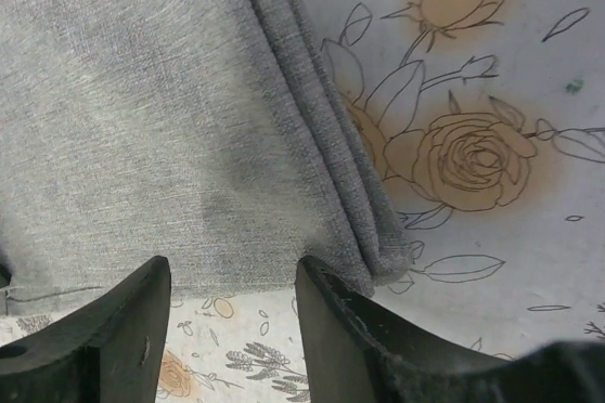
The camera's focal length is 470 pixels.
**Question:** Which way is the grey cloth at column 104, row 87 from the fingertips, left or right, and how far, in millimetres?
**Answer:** 46 left

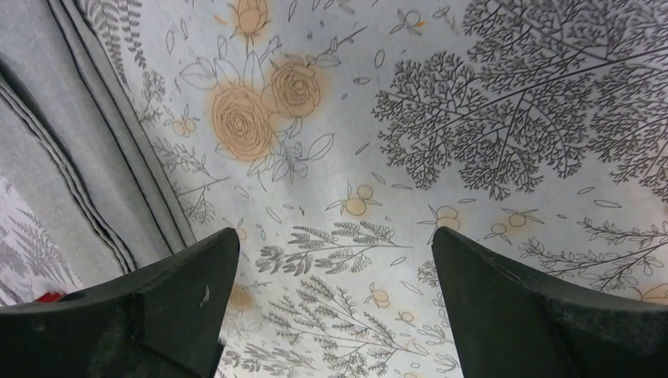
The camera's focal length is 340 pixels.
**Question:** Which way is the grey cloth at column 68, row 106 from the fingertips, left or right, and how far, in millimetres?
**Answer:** 191 left

